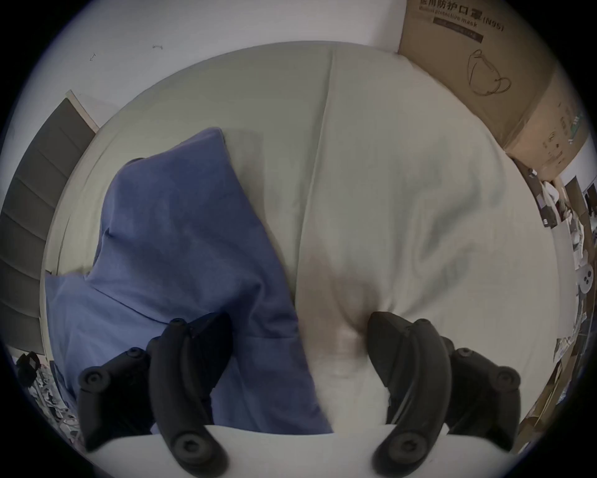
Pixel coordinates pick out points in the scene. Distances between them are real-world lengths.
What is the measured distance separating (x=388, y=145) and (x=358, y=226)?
91 mm

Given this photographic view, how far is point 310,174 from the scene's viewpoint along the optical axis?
12.3 cm

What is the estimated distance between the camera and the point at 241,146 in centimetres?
13.8

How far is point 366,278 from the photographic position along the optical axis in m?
0.099

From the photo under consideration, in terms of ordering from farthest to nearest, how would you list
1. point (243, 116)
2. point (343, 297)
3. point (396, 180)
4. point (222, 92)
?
point (222, 92)
point (243, 116)
point (396, 180)
point (343, 297)

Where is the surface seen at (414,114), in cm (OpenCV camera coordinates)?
(14.9, -16.0, 15.6)

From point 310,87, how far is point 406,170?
16.7 centimetres

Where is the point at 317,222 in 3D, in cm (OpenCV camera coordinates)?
(1.2, -1.0, 11.0)

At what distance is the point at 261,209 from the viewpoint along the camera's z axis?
11.6 cm

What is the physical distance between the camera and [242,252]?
0.330ft

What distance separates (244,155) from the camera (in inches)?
5.27

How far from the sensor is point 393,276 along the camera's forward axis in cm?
9.8

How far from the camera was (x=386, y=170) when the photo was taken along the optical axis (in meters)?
0.123

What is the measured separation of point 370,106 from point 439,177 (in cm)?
11.4

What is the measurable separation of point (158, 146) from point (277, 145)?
6.54 inches

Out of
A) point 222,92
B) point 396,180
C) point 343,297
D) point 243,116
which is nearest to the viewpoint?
point 343,297

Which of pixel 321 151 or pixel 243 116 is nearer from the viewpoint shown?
pixel 321 151

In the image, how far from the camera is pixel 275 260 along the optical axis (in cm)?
10.4

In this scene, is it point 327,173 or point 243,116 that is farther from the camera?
point 243,116

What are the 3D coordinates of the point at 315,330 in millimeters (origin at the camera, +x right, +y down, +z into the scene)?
(10, 55, 97)

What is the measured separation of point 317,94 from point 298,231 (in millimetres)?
182

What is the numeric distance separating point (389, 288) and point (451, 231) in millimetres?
73
